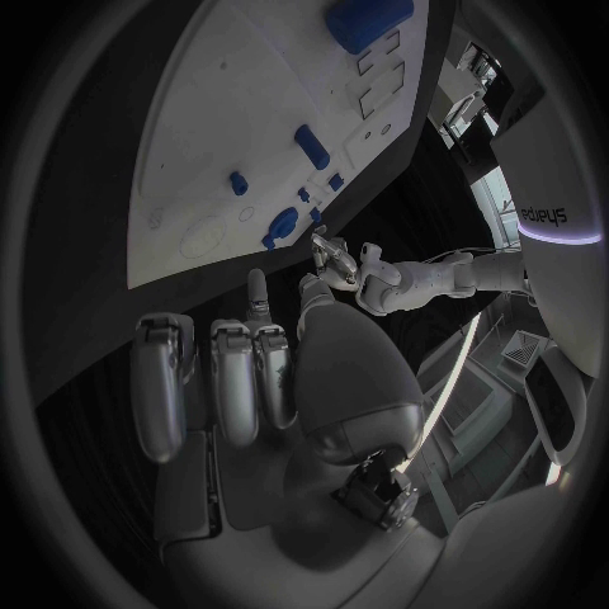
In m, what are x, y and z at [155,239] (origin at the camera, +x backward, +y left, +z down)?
(-0.124, 0.139, -0.050)

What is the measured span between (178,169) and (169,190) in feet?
0.050

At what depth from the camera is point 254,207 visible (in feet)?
0.680

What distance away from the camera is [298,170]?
8.00 inches

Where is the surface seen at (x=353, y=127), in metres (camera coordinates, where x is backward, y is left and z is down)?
(-0.182, -0.075, -0.197)

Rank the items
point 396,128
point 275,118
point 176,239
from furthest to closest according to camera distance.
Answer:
1. point 396,128
2. point 176,239
3. point 275,118

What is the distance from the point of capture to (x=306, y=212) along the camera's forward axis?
33.9cm

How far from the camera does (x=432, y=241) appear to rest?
1.277m

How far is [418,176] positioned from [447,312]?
101.0cm

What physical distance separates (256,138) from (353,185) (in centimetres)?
35.5

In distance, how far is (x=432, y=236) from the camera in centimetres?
126.8

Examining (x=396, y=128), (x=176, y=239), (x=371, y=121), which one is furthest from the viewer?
(x=396, y=128)

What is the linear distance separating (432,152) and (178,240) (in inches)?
72.12

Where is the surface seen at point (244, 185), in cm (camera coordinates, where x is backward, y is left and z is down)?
(-12.6, 4.7, -8.0)

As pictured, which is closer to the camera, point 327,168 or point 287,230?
point 327,168

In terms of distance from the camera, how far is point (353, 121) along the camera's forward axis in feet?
0.560

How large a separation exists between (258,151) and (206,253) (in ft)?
0.449

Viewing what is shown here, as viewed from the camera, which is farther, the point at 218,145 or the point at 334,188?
the point at 334,188

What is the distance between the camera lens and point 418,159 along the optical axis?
1.072m

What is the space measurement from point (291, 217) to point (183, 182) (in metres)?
0.208

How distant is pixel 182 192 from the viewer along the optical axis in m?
0.099

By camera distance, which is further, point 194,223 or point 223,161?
point 194,223

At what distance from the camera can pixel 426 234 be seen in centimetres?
127.6
